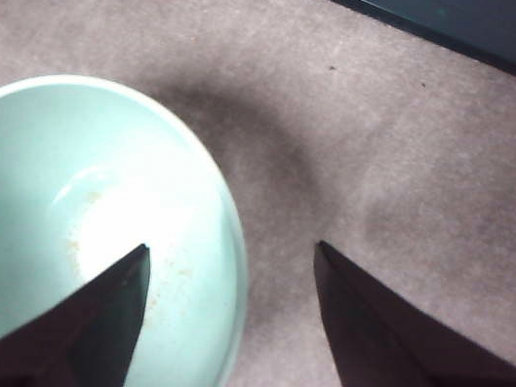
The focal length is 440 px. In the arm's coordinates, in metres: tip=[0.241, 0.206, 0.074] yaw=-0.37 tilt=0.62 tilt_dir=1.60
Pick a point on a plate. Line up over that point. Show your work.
Plate: at (135, 173)
Spot straight below the gripper: (233, 257)
Gap right in the image ≈ -0.050 m
Gap up in the image ≈ 0.029 m
Image right, in the arm's axes = (cos(yaw), sin(yaw)) = (cos(-0.37), sin(-0.37)) = (0.932, -0.362)
Image up, in the arm's axes = (-sin(yaw), cos(yaw)) = (0.362, 0.932)
Move = gap right × image right + gap up × image up = -0.050 × (0.932, -0.362) + 0.029 × (0.362, 0.932) = (-0.036, 0.045) m
Goal = tip + move = (0.241, 0.206) + (-0.036, 0.045) = (0.205, 0.251) m
Length of the move = √((-0.036)² + 0.045²) = 0.058 m
Already lined up (within 0.02 m)? 0.058 ≥ 0.02, so no
